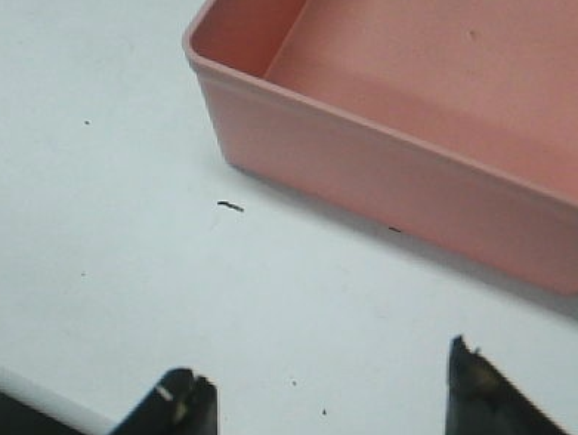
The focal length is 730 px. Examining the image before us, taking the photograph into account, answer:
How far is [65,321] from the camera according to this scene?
0.379 metres

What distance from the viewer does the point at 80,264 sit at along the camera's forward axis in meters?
0.394

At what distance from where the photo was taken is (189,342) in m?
0.376

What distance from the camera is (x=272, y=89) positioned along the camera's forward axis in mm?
327

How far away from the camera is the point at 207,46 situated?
359 millimetres

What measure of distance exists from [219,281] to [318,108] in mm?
118

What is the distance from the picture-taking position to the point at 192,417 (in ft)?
0.320

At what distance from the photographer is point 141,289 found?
38.8 cm

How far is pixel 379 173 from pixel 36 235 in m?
0.189

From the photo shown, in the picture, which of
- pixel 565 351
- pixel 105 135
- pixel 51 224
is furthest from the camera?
pixel 105 135

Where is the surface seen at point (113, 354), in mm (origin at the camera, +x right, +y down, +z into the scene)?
(-89, 69, 372)

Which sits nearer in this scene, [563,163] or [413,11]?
[563,163]

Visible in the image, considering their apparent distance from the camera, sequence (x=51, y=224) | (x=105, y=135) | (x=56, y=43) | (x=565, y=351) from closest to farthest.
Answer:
(x=565, y=351), (x=51, y=224), (x=105, y=135), (x=56, y=43)

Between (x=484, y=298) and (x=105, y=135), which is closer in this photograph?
(x=484, y=298)

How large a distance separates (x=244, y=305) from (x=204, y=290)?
0.023 m

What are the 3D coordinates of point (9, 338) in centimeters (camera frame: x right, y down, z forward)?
(-14.1, 6.1, 37.4)

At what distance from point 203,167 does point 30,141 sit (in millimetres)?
101

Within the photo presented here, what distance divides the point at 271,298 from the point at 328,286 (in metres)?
0.032

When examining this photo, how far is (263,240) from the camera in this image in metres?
0.402

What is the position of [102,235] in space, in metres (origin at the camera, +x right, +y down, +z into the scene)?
(-0.102, 0.010, 0.402)

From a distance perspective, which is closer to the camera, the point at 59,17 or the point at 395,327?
the point at 395,327

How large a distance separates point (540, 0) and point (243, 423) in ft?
1.092

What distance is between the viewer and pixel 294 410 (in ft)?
1.184
